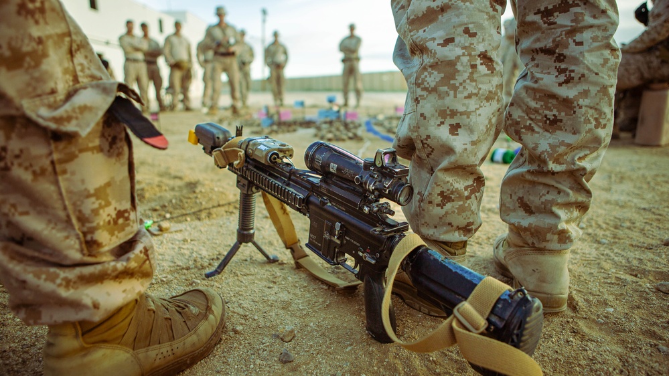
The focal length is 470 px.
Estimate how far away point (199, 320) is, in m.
0.85
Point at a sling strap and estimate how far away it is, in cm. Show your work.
Position in the image: (463, 323)
Endpoints: (388, 267), (535, 375)
Size in pixels = √((535 - 388)² + (375 - 267)²) = 182 px
Real size ≈ 25.4 cm
Distance from the camera = focal length · real size / size in pixels = 470 · 25.4 / 182 = 65.6 cm
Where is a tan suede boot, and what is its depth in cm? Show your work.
Position in the image: (140, 338)
Endpoints: (43, 359), (224, 318)
Size in pixels = √((224 - 43)² + (359 - 318)²) = 186 px
Real size ≈ 29.9 cm
Distance from the camera = focal length · real size / size in pixels = 470 · 29.9 / 186 = 75.6 cm
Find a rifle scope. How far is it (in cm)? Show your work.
Position in the image: (361, 170)
Endpoints: (307, 150), (412, 189)
Size in pixels = √((412 - 307)² + (189 - 150)²) = 112 px
Real size ≈ 19.3 cm
Distance from the camera = focal length · real size / size in pixels = 470 · 19.3 / 112 = 81.0 cm
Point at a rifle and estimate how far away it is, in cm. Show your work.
Position in the image: (357, 227)
Endpoints: (197, 125), (537, 339)
Size in pixels = √((537 - 197)² + (339 - 125)²) = 402 px
Real size ≈ 73.3 cm
Distance from the camera = focal length · real size / size in pixels = 470 · 73.3 / 402 = 85.7 cm
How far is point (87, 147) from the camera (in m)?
0.64
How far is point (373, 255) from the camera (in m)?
0.83
